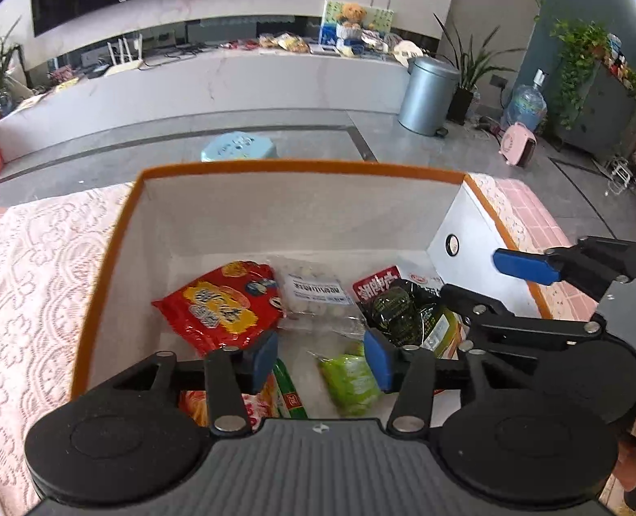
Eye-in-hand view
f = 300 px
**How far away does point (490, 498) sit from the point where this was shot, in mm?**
around 36 mm

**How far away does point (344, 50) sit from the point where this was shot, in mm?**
around 1281 mm

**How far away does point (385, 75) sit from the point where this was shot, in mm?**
around 1344 mm

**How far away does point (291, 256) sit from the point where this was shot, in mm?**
around 311 mm

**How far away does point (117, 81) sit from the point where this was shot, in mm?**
around 1047 mm

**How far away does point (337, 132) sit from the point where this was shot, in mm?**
around 1331 mm

